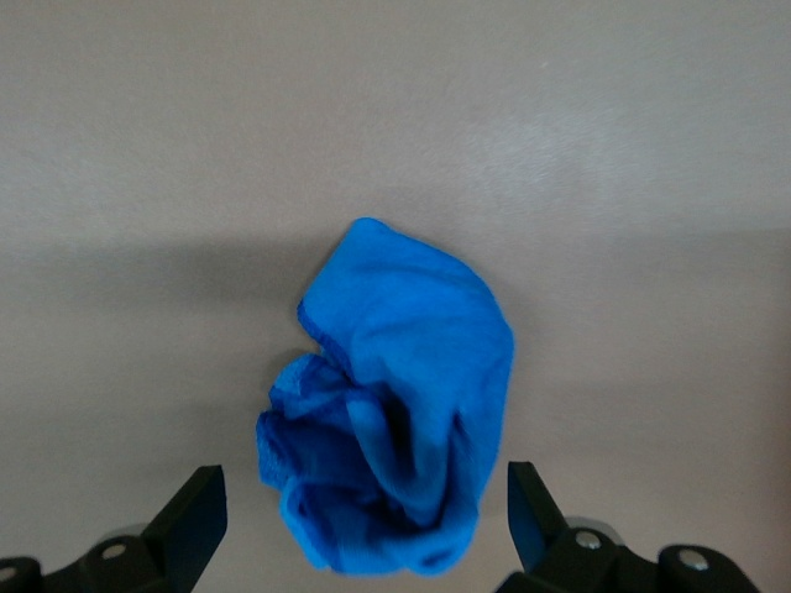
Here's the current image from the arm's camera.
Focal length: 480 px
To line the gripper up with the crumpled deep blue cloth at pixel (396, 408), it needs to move 1 centimetre to the right.
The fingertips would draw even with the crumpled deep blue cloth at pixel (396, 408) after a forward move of 1 centimetre.
